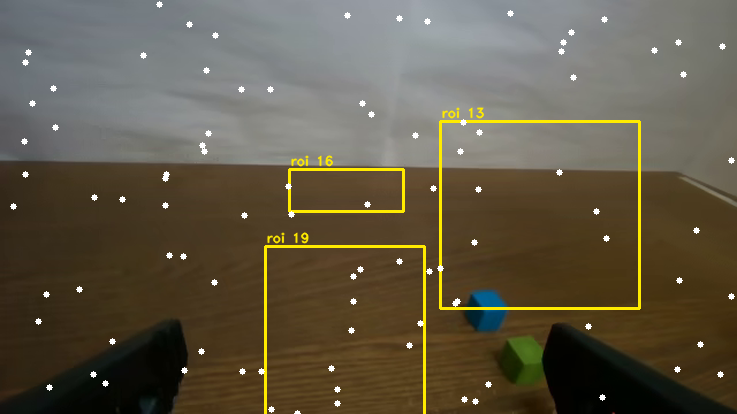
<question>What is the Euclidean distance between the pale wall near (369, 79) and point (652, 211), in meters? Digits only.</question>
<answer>0.58</answer>
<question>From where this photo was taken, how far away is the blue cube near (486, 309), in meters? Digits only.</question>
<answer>0.35</answer>
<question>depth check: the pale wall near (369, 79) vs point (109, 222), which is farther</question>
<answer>pale wall near (369, 79)</answer>
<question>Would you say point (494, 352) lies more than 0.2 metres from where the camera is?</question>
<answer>Yes</answer>
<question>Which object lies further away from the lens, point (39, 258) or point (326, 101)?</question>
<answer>point (326, 101)</answer>
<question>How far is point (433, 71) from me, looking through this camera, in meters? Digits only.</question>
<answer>0.63</answer>
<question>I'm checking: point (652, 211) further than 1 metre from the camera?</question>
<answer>No</answer>
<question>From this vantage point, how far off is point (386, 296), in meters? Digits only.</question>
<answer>0.39</answer>
